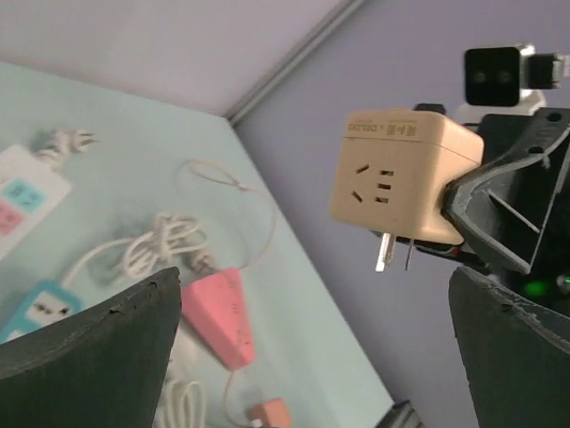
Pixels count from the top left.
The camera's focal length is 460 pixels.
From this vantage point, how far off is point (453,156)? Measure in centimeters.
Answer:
21.1 cm.
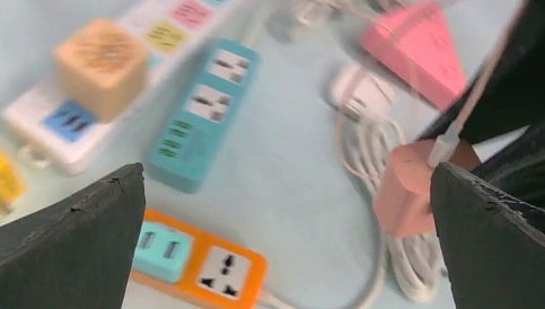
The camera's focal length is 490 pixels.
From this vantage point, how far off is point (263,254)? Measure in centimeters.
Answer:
43.1 cm.
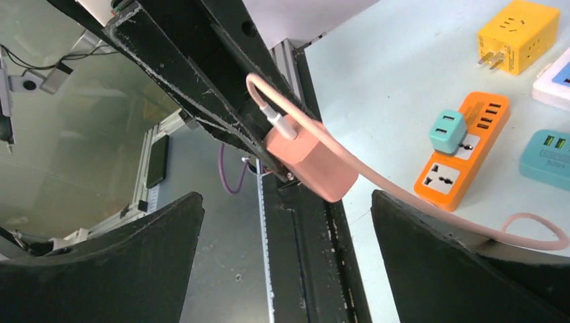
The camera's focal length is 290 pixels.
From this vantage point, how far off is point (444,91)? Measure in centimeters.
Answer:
43.6 cm.
